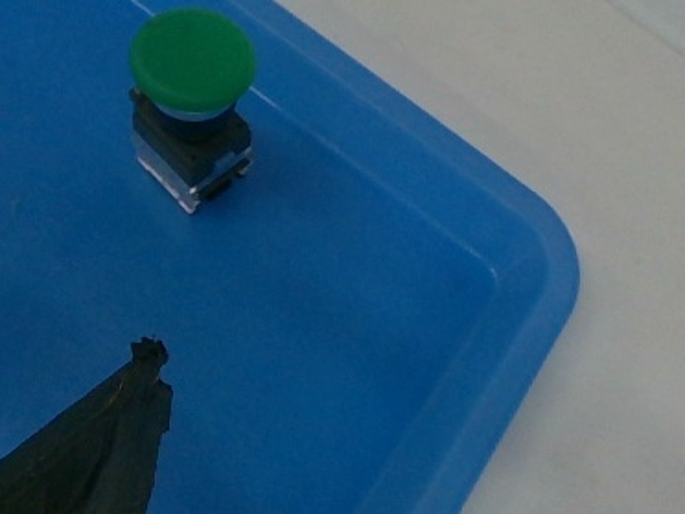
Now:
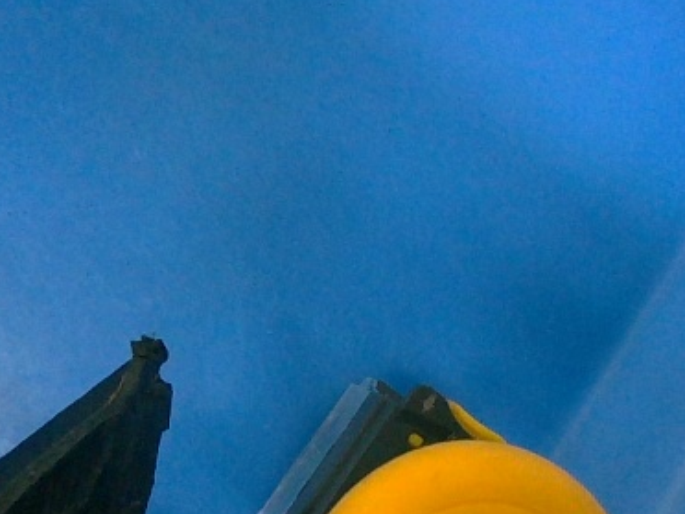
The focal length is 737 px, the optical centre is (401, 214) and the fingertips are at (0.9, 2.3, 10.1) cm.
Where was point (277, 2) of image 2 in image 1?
[149, 295]
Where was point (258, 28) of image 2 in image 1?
[137, 311]
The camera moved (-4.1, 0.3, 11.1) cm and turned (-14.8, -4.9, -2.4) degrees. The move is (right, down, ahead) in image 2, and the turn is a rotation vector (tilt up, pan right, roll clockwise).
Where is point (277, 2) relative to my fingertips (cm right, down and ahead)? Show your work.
Match in image 1: (149, 295)
Lens distortion: small
Without the rotation = (149, 295) rotated by (14.8, 4.9, 2.4) degrees = (217, 95)
Shift in y = 95 − 2 = 93 px
Pixels from centre = 95 − 214 = -119 px
Depth = (focal length × move down − pixels from centre × move ahead) ÷ shift = (737 × 0.3 − (-119) × 11.1) ÷ 93 = (221.1 − (-1320.9)) ÷ 93 = 1542 ÷ 93 = 16.6 cm
Right of the camera = (x − centre x) × depth ÷ focal length = (277 − 401) × 16.6 ÷ 737 = -2.8 cm
Down from the camera = (y − centre y) × depth ÷ focal length = (2 − 214) × 16.6 ÷ 737 = -4.8 cm
From the fingertips = (right, down, depth) − fingertips = (-2.8, -4.8, 16.6) − (0.9, 2.3, 10.1) = (-3.7, -7.1, 6.5) cm
Is that point where the fingertips would close? no
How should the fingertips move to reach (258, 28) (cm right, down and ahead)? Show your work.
Match in image 1: (137, 311)
Lens distortion: small
Without the rotation = (137, 311) rotated by (14.8, 4.9, 2.4) degrees = (206, 110)
Shift in y = 110 − 28 = 82 px
Pixels from centre = 110 − 214 = -104 px
Depth = (focal length × move down − pixels from centre × move ahead) ÷ shift = (737 × 0.3 − (-104) × 11.1) ÷ 82 = (221.1 − (-1154.4)) ÷ 82 = 1375.5 ÷ 82 = 16.8 cm
Right of the camera = (x − centre x) × depth ÷ focal length = (258 − 401) × 16.8 ÷ 737 = -3.3 cm
Down from the camera = (y − centre y) × depth ÷ focal length = (28 − 214) × 16.8 ÷ 737 = -4.2 cm
From the fingertips = (right, down, depth) − fingertips = (-3.3, -4.2, 16.8) − (0.9, 2.3, 10.1) = (-4.2, -6.5, 6.7) cm
Is that point where the fingertips would close? no
